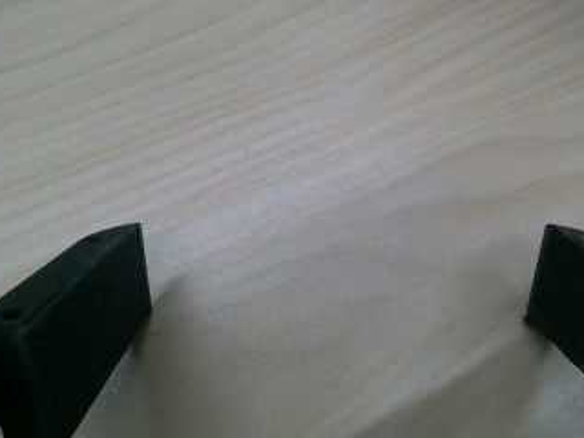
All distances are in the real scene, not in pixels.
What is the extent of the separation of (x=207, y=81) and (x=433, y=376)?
0.361 feet

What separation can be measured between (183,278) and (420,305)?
0.060 metres

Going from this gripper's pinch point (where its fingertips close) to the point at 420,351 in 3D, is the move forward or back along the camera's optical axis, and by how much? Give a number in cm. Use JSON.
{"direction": "back", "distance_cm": 2.1}

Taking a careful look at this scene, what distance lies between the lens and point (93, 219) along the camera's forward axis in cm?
11.1

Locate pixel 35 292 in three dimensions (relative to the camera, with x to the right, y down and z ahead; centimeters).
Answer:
(-3.9, 1.1, 6.1)

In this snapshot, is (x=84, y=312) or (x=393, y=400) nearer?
(x=84, y=312)

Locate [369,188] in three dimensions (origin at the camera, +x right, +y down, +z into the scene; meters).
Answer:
(0.022, -0.009, 0.112)

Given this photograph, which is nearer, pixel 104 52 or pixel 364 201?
pixel 364 201

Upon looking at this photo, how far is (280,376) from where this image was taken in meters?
0.091

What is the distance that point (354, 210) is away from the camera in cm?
10.9

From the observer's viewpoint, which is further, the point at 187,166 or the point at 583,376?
the point at 187,166

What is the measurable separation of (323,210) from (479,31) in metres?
0.090

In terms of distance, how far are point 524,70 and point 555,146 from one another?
0.031 m

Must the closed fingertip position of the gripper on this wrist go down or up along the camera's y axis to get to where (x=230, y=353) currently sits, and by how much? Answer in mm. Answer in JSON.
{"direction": "down", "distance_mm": 24}

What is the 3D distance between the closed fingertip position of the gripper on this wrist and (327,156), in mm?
26

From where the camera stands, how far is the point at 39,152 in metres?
0.122

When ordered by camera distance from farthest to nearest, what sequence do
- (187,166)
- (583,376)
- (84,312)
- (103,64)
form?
(103,64) → (187,166) → (583,376) → (84,312)

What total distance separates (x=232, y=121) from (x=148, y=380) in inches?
3.00

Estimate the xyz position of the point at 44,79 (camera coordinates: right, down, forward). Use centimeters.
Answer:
(-8.4, -4.7, 13.6)

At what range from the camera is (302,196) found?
0.112 metres

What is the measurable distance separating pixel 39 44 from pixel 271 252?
118 mm

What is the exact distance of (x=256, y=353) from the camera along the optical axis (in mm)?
94

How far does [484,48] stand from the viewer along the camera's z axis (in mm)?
134

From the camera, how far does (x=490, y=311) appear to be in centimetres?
9.5

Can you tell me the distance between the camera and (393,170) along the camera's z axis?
11.4 centimetres

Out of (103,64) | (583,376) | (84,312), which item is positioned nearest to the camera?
(84,312)

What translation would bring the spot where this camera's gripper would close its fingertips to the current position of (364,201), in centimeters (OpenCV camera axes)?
(0.7, -1.2, -0.3)
